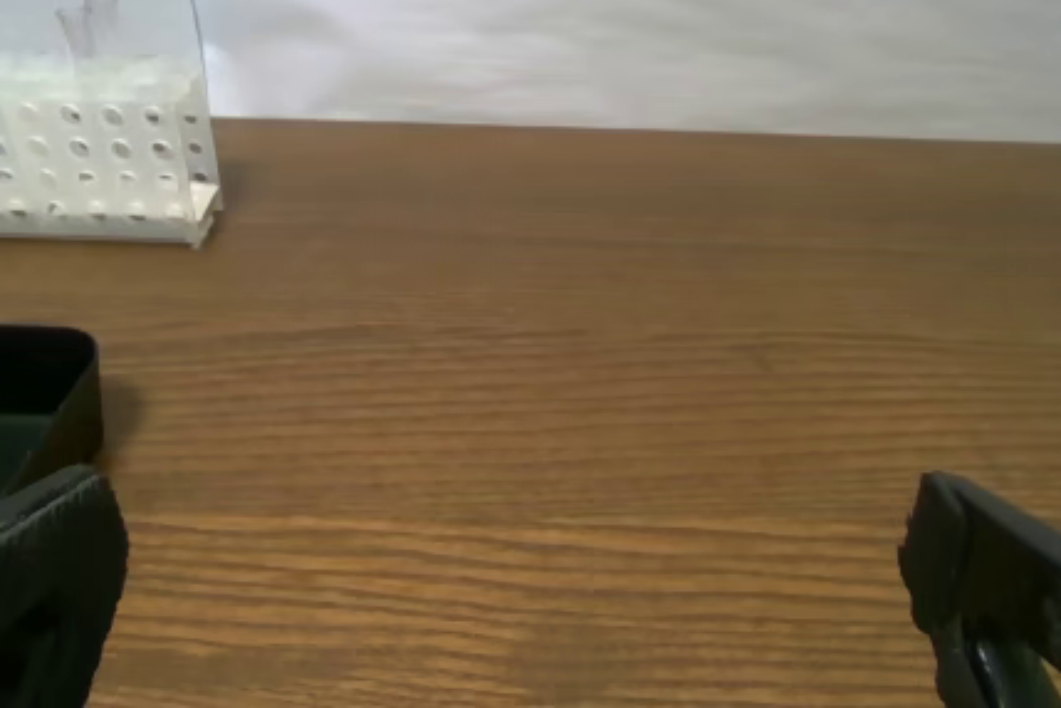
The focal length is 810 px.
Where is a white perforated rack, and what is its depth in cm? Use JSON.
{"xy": [11, 147], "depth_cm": 42.8}
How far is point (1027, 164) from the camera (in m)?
0.603
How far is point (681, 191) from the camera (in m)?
0.542
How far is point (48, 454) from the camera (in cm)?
27.7
